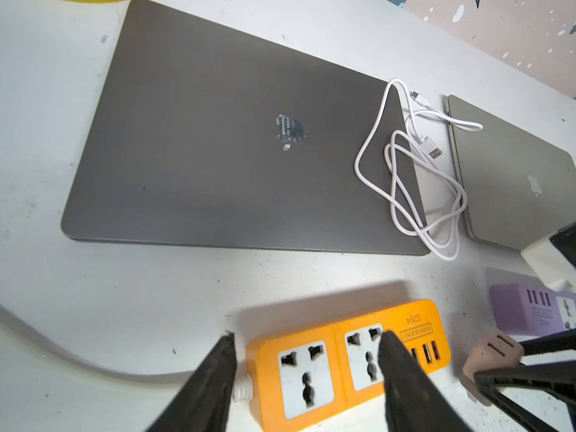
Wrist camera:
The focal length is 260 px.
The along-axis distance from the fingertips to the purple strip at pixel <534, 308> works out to 12.6cm.
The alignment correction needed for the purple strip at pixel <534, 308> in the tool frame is 23.9cm to the right and 12.6cm down.
